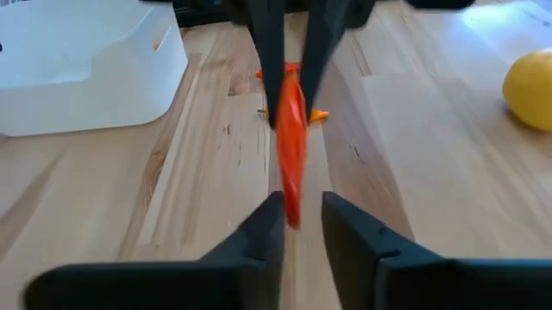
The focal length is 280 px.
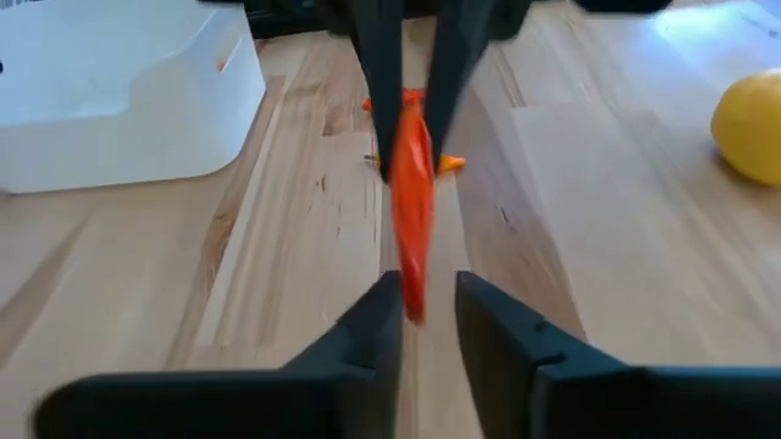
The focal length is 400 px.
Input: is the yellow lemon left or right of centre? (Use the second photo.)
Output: right
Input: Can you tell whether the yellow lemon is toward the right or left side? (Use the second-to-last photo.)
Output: right
